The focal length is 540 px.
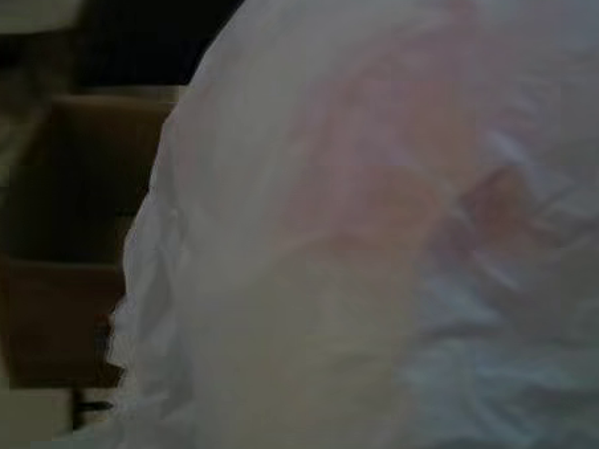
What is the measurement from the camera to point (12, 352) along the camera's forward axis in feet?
1.495

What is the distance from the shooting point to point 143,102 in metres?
0.663

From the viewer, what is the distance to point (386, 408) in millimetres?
102

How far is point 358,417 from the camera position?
0.338 feet

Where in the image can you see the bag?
(412, 256)
